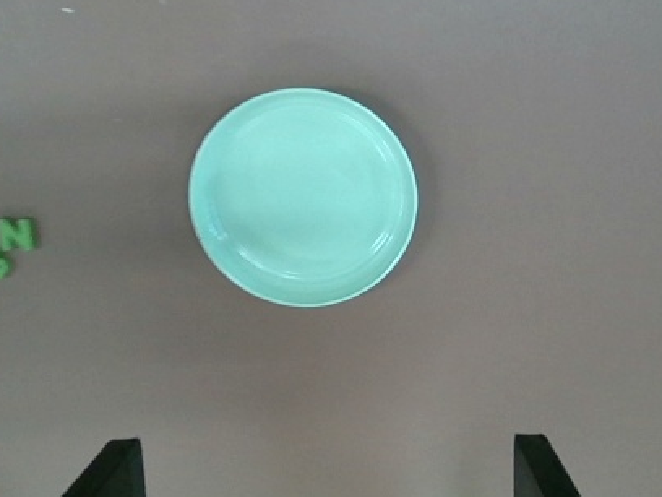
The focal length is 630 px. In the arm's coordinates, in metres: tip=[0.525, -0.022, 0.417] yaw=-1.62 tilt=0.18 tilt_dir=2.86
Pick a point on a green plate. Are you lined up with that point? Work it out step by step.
Green plate: at (304, 187)
Where the gripper would land: (371, 155)
Error right in the picture ≈ -0.061 m
Error up in the picture ≈ -0.029 m
Picture right, in the arm's axes = (cos(yaw), sin(yaw)) = (cos(-1.62), sin(-1.62)) = (-0.049, -0.999)
Picture up, in the arm's axes = (-sin(yaw), cos(yaw)) = (0.999, -0.049)
Move = error right × picture right + error up × picture up = -0.061 × (-0.049, -0.999) + (-0.029) × (0.999, -0.049) = (-0.026, 0.062) m
New position = tip + move = (0.525, -0.022) + (-0.026, 0.062) = (0.499, 0.040) m
Distance to move = √((-0.026)² + 0.062²) = 0.067 m
Lined up (within 0.02 m)? 0.067 ≥ 0.02, so no
